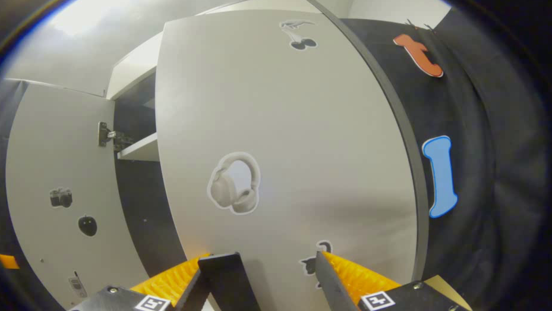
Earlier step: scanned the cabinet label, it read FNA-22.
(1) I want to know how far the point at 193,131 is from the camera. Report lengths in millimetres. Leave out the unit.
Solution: 176
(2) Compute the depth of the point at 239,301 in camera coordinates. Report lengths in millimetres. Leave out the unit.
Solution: 111
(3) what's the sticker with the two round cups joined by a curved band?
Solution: headphones
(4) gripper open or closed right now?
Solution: open
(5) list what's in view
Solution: white cabinet with open door, stickers, red and blue cutouts, dark curtain, gripper jaws
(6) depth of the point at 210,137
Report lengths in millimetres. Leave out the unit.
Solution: 175
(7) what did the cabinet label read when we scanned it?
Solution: FNA-22
